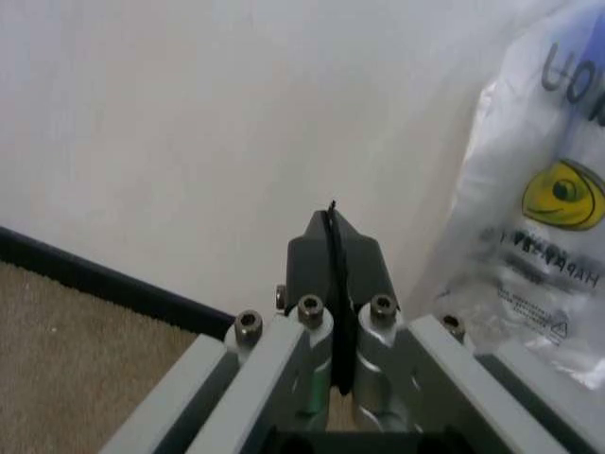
Work out how far pixel 92,343 is from the camera's viewpoint. (Unit: m)
Answer: 0.455 m
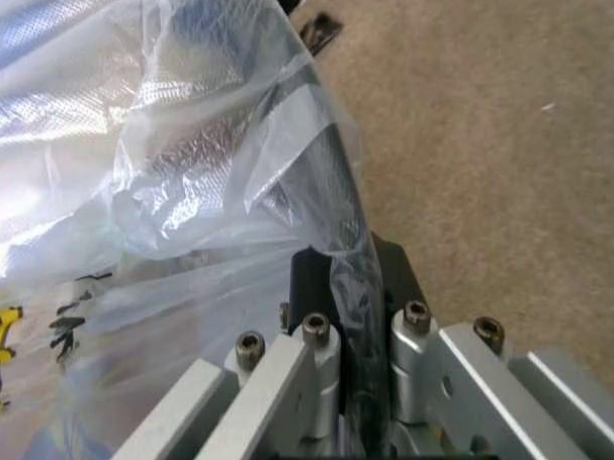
Work out how far pixel 345,72 is from the camera's viewpoint. (Unit: m)
Answer: 0.430 m
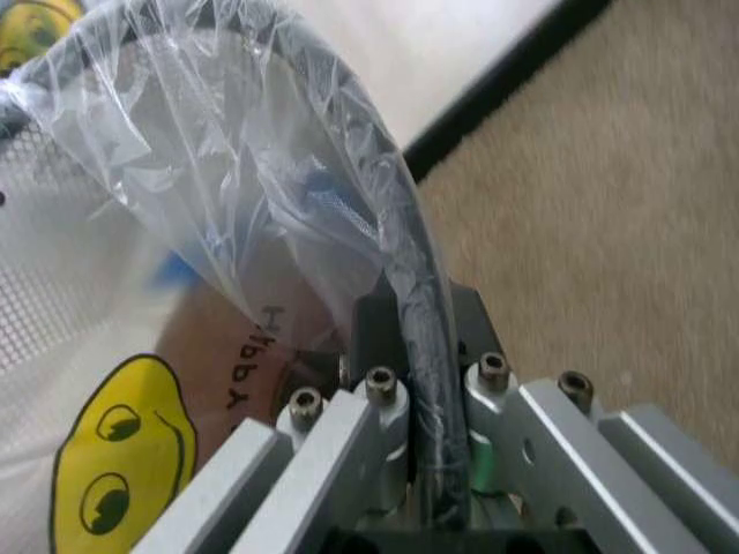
Work out how far pixel 714,412 is from the camera's viewpoint. (Unit: m)
Answer: 0.281 m
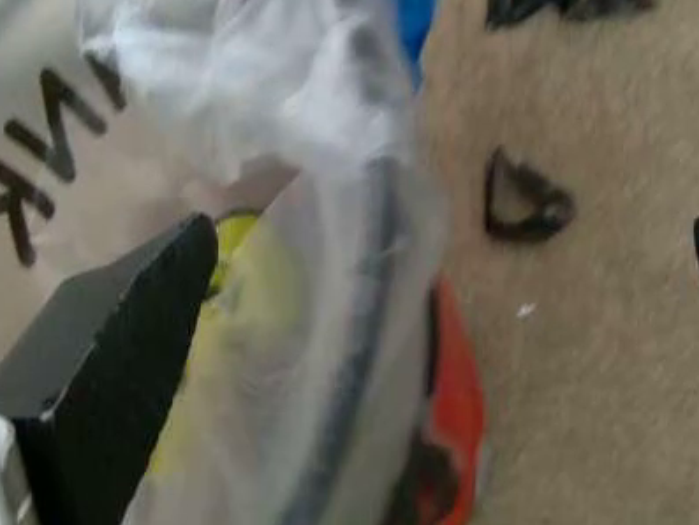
Work out how far pixel 536,372 is from the camera's viewpoint. (Unit: m)
Answer: 0.375 m
